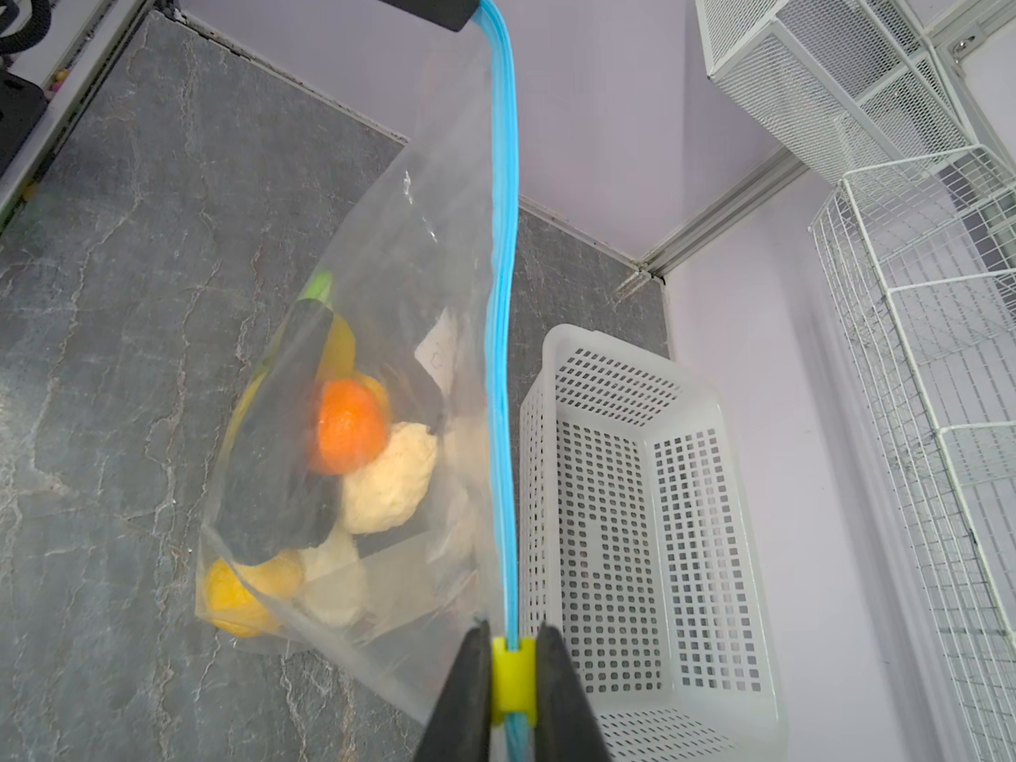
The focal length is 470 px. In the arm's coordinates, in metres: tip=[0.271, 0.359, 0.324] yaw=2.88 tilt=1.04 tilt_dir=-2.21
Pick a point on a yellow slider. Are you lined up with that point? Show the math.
Yellow slider: at (513, 671)
Where the gripper would land if lowered vertically: (505, 654)
Gap right in the image ~ -0.005 m
Gap up in the image ~ -0.002 m
Image right, in the arm's axes = (cos(yaw), sin(yaw)) = (cos(2.88), sin(2.88)) = (-0.966, 0.259)
Image up, in the arm's axes = (-sin(yaw), cos(yaw)) = (-0.259, -0.966)
Move = gap right * image right + gap up * image up = -0.005 * (-0.966, 0.259) + (-0.002) * (-0.259, -0.966) = (0.005, 0.001) m
New position = tip + move = (0.271, 0.359) + (0.005, 0.001) = (0.276, 0.360) m
Distance to move = sqrt(0.005**2 + 0.001**2) = 0.005 m
Lined up (within 0.02 m)? 0.005 < 0.02, so yes
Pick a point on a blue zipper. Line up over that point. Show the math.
Blue zipper: at (504, 273)
Where the gripper would land if lowered vertically: (505, 654)
Gap right in the image ~ -0.015 m
Gap up in the image ~ 0.067 m
Image right, in the arm's axes = (cos(yaw), sin(yaw)) = (cos(2.88), sin(2.88)) = (-0.966, 0.259)
Image up, in the arm's axes = (-sin(yaw), cos(yaw)) = (-0.259, -0.966)
Move = gap right * image right + gap up * image up = -0.015 * (-0.966, 0.259) + 0.067 * (-0.259, -0.966) = (-0.003, -0.069) m
New position = tip + move = (0.271, 0.359) + (-0.003, -0.069) = (0.268, 0.290) m
Distance to move = sqrt((-0.003)**2 + (-0.069)**2) = 0.069 m
Lined up to begin with (within 0.02 m)? 0.069 >= 0.02, so no
